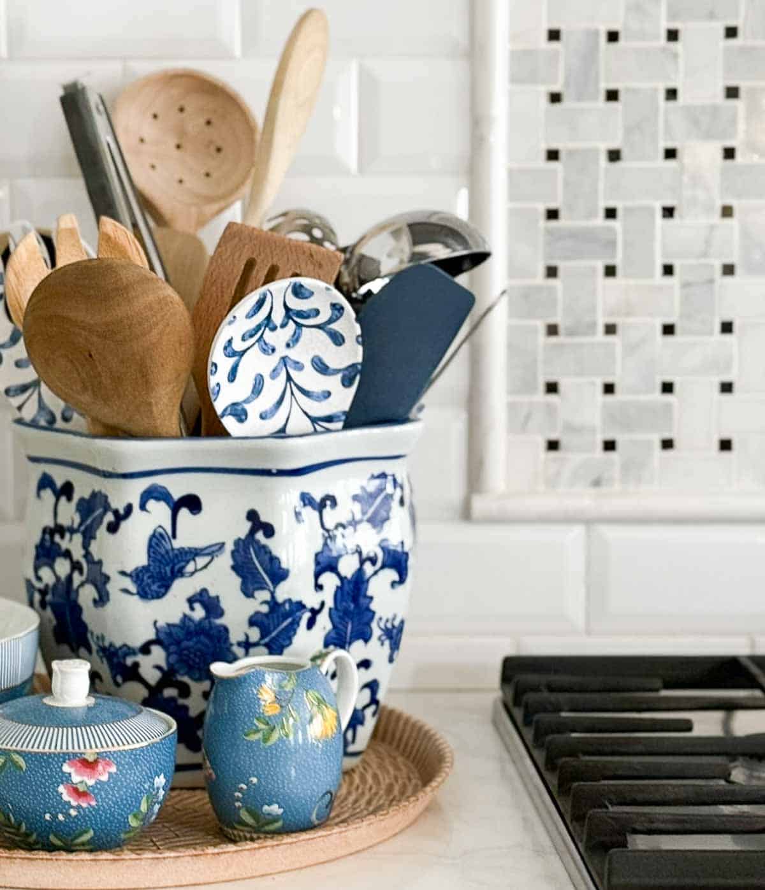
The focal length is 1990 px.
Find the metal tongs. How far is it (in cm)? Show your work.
Location: (105, 165)
Edges: (67, 84), (164, 279)
Size in pixels = √((164 - 67)² + (279 - 84)²) = 218 px
Real size ≈ 12.5 cm
Distance from the camera = focal length × real size / size in pixels = 1990 × 12.5 / 218 = 114.1 cm
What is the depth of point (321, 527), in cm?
101.4
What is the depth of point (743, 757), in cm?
107.8
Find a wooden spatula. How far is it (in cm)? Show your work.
Location: (242, 278)
Edges: (189, 418), (282, 235)
Size in pixels = √((282 - 189)² + (418 - 235)²) = 205 px
Real size ≈ 10.5 cm
Distance from the camera = focal length × real size / size in pixels = 1990 × 10.5 / 205 = 101.9 cm
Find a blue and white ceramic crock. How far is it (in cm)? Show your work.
Location: (219, 560)
Edges: (23, 563), (408, 560)
Size in pixels = √((408 - 23)² + (563 - 560)²) = 385 px
Real size ≈ 19.5 cm
Distance from the camera = focal length × real size / size in pixels = 1990 × 19.5 / 385 = 100.8 cm
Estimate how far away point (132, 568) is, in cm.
99.9
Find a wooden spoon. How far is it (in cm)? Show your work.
Location: (289, 109)
Edges: (253, 224), (317, 9)
Size in pixels = √((317 - 253)² + (224 - 9)²) = 224 px
Real size ≈ 12.9 cm
Distance from the camera = focal length × real size / size in pixels = 1990 × 12.9 / 224 = 114.6 cm
